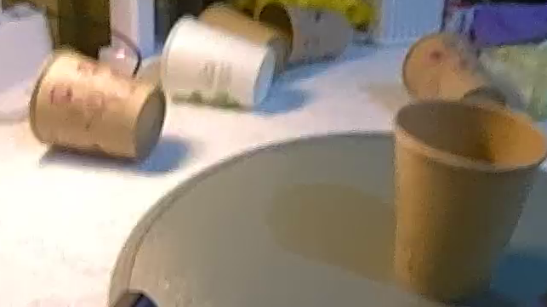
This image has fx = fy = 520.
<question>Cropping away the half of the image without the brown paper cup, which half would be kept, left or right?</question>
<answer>Right</answer>
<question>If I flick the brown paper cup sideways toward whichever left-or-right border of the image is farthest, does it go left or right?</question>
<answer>Left</answer>
